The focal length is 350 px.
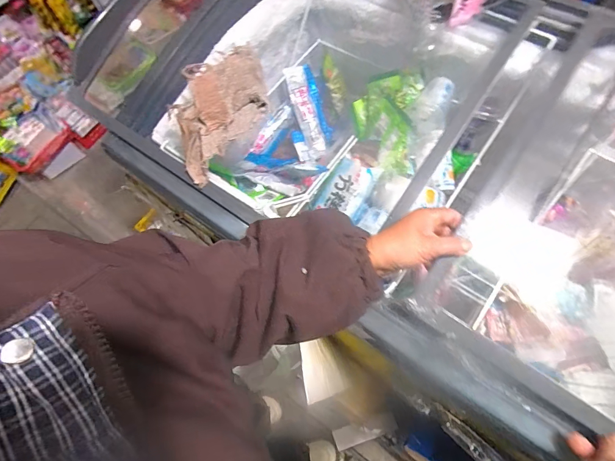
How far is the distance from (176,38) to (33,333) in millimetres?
1424

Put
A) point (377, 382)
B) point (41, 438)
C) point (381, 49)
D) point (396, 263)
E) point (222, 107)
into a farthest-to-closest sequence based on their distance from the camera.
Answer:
point (377, 382)
point (381, 49)
point (222, 107)
point (396, 263)
point (41, 438)

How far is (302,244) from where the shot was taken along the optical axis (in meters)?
0.38

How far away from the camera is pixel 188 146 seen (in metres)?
0.51

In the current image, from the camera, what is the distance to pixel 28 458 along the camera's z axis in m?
0.14

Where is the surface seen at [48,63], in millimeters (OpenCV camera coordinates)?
(-1169, -756, 1558)

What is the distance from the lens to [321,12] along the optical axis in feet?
2.36

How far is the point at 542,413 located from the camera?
0.38 meters

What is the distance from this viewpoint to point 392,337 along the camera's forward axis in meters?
0.42

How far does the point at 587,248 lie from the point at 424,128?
1.309 ft

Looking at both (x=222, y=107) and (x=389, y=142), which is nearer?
(x=222, y=107)

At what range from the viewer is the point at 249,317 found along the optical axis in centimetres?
38.4

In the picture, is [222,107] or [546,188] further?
[546,188]

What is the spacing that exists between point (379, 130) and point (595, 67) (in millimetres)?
326

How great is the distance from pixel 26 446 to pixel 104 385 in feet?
0.11

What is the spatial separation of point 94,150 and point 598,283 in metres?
1.86

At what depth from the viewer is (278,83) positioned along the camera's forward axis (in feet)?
2.54

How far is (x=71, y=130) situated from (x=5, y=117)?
25.3 cm

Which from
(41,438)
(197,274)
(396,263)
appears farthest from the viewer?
(396,263)

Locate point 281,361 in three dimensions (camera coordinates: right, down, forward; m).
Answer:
(-0.073, 0.371, 0.975)

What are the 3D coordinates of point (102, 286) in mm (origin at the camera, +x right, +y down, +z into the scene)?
(-130, 35, 218)

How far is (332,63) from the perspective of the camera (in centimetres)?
80.0

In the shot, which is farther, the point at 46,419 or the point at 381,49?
the point at 381,49
